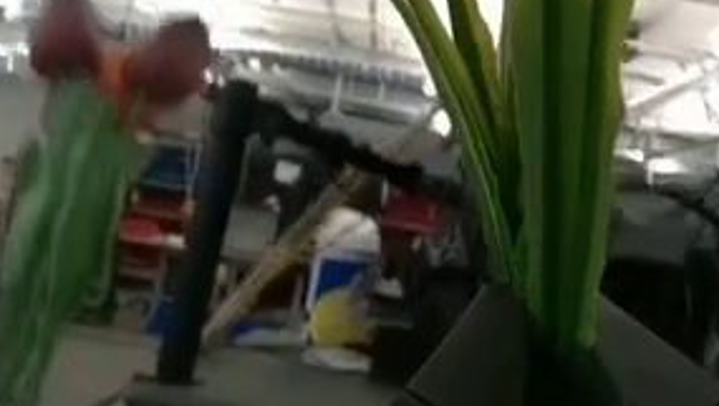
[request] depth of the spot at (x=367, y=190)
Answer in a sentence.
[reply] The spot at (x=367, y=190) lies at roughly 134.2 centimeters from the camera.
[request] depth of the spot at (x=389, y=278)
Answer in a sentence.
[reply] The spot at (x=389, y=278) lies at roughly 137.2 centimeters from the camera.
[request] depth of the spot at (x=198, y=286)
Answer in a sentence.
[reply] The spot at (x=198, y=286) lies at roughly 108.3 centimeters from the camera.
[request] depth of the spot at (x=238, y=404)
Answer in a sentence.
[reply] The spot at (x=238, y=404) lies at roughly 100.8 centimeters from the camera.
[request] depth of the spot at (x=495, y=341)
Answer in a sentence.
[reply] The spot at (x=495, y=341) lies at roughly 8.6 centimeters from the camera.
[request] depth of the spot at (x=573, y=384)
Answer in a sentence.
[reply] The spot at (x=573, y=384) lies at roughly 8.5 centimeters from the camera.
